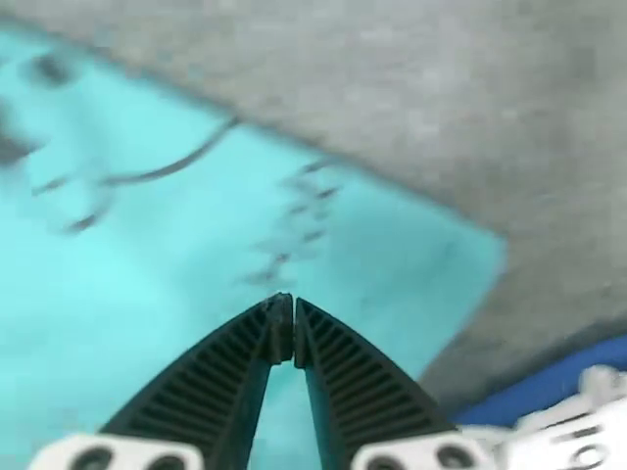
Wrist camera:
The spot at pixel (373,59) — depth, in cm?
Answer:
14.6 cm
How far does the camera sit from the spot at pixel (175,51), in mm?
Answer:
138 mm
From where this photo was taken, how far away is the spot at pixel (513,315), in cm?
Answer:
18.0 cm
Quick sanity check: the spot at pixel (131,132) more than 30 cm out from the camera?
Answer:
No
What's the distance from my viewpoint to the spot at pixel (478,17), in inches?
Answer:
5.8 in
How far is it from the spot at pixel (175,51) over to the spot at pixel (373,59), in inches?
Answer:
2.5 in
